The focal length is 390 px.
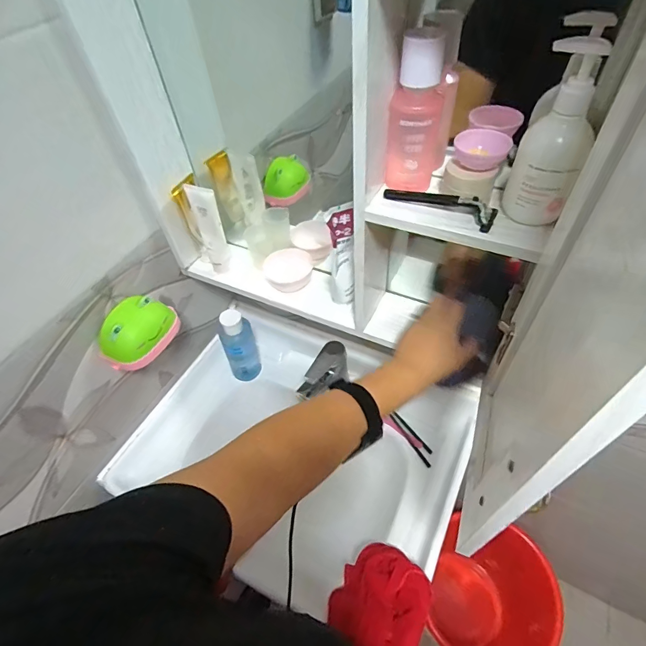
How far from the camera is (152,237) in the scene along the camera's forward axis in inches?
26.33

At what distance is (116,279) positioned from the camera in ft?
2.063

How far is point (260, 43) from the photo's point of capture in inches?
30.55

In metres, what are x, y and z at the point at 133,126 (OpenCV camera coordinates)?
(-0.278, -0.288, 0.574)

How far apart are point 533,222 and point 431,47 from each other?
0.194 m

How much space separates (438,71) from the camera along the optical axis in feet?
1.253

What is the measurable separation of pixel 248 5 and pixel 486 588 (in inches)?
61.31

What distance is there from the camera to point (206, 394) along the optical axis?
0.865 metres

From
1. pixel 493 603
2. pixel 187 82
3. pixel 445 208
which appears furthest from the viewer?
pixel 493 603

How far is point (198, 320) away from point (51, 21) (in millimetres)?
524

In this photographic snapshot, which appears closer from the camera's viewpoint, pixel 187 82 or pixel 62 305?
pixel 62 305

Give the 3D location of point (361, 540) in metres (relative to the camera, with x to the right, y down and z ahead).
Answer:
(0.072, 0.407, 0.735)

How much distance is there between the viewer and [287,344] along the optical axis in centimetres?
92.5

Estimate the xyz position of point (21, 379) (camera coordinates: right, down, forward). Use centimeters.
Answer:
(-41.2, 7.7, 53.6)

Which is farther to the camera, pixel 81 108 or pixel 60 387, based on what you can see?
pixel 60 387

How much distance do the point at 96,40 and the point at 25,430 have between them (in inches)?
21.03

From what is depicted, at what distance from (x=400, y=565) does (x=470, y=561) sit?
0.783 meters

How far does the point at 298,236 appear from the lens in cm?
74.5

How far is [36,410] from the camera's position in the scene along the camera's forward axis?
0.572 m

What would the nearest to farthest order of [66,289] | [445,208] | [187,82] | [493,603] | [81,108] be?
[445,208], [81,108], [66,289], [187,82], [493,603]

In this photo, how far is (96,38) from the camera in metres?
0.487

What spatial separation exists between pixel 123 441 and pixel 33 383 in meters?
0.255

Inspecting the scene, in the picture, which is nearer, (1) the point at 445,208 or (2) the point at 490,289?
(1) the point at 445,208
